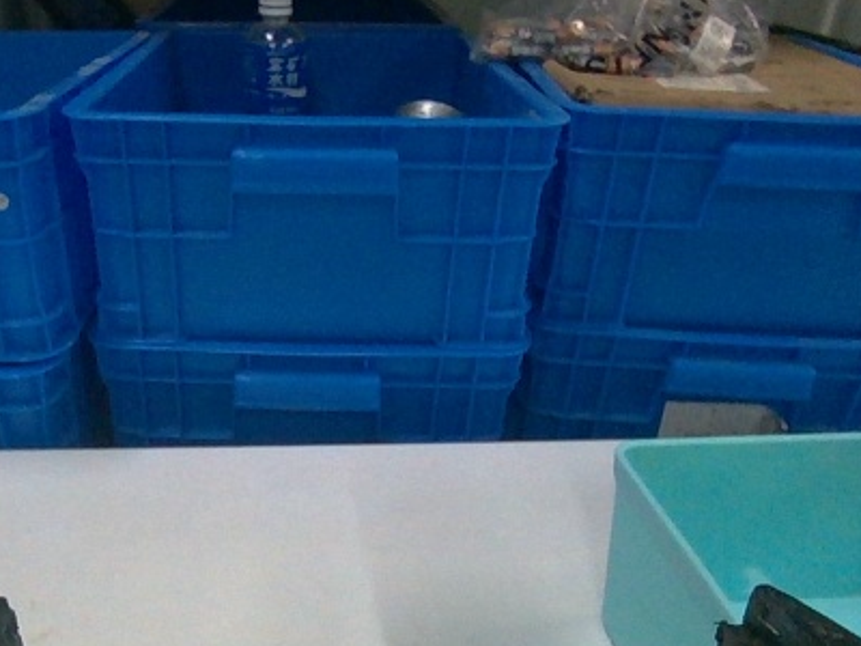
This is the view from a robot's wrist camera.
### Left of the end effector or right of it, where's the blue box at (653, 565)?
Right

### How far away along the pointing direction is the blue box at (653, 565) from the gripper fingertips (centimetres)? A rough figure will do.
21 centimeters

